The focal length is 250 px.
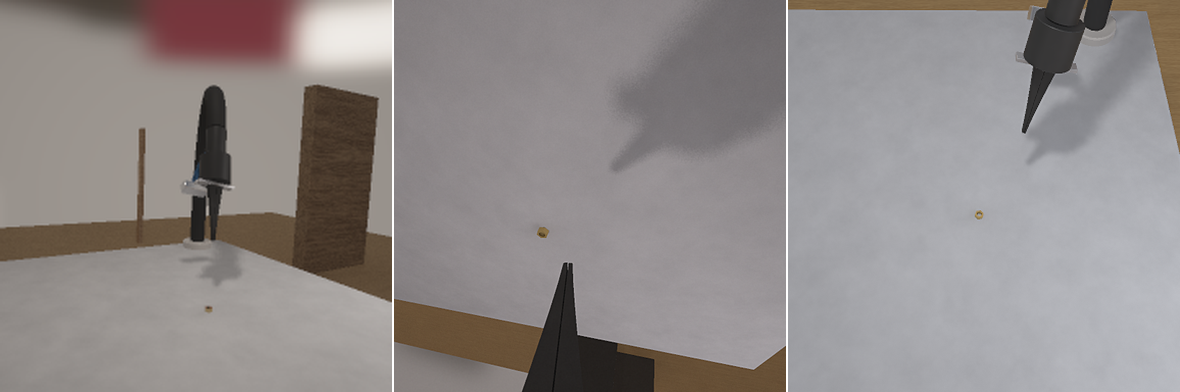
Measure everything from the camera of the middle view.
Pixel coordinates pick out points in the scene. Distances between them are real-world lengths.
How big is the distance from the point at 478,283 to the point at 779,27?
1.702 ft

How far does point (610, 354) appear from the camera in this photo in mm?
1787

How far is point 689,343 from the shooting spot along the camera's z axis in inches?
17.94

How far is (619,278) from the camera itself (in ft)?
1.167

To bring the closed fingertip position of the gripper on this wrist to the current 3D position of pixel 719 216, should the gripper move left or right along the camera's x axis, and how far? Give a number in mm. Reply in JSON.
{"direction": "right", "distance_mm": 141}

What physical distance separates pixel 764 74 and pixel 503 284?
1.490ft

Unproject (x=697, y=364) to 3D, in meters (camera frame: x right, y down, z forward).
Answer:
(0.997, 1.561, 2.324)

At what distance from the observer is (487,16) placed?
0.556ft

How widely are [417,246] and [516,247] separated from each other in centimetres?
18.6

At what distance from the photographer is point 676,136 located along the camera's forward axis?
7.86 inches

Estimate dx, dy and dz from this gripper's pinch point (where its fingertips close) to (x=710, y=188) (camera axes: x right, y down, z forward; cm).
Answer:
(12.2, -5.4, 6.1)

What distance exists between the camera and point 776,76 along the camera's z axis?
160mm

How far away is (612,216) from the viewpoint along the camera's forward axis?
274mm

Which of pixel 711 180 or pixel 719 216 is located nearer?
pixel 711 180

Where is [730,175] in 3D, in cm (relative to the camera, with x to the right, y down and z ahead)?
(12.0, -1.7, 21.3)

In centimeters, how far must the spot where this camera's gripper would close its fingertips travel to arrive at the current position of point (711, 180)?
14.6

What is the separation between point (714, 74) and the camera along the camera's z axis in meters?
0.166

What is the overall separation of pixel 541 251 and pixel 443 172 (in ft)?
0.517

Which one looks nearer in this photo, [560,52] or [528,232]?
[560,52]

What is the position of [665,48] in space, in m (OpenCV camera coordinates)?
(0.049, -0.095, 0.162)

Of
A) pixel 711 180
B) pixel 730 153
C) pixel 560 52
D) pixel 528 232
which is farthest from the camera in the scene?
pixel 528 232

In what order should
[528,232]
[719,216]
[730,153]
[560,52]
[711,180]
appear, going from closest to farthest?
1. [560,52]
2. [730,153]
3. [711,180]
4. [719,216]
5. [528,232]

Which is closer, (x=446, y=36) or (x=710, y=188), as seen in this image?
(x=446, y=36)

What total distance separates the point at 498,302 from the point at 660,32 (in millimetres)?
521

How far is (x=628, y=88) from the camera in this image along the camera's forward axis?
18.2cm

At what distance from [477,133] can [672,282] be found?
296mm
